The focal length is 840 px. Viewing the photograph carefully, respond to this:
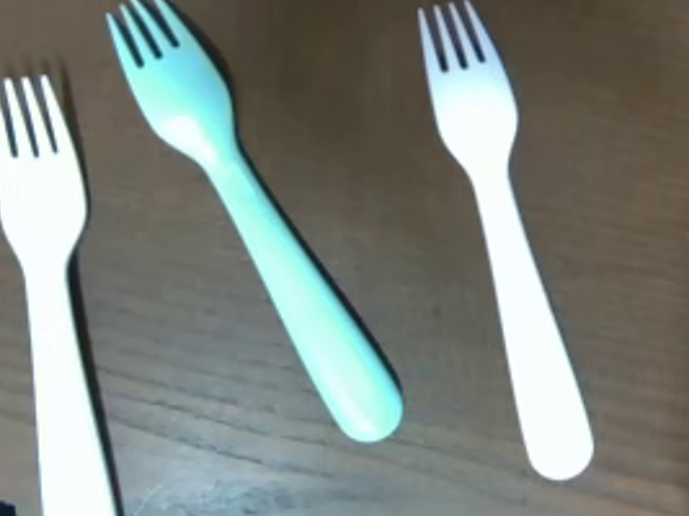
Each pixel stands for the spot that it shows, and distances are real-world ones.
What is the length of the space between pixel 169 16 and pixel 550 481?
0.637 ft

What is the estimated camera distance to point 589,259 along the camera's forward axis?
273 millimetres

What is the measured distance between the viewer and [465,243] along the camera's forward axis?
0.272m

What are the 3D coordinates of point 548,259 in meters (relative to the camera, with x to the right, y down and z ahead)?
(0.068, 0.000, 0.273)

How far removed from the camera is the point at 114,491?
27.4 centimetres

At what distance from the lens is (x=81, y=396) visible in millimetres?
271

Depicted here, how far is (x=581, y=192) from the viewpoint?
0.272 m

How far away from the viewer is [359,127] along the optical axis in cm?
27.1

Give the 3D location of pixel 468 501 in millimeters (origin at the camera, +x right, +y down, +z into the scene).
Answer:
(41, 80, 275)

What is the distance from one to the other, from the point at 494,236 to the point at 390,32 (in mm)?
74

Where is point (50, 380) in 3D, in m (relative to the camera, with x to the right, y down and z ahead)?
(-0.091, 0.038, 0.270)

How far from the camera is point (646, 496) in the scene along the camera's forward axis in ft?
0.904

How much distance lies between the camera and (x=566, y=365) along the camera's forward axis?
27.3 centimetres

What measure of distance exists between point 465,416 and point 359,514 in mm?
47

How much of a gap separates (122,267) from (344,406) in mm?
83

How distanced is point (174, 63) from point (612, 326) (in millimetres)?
164

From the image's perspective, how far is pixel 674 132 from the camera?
0.892 feet

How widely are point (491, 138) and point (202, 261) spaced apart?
0.100m
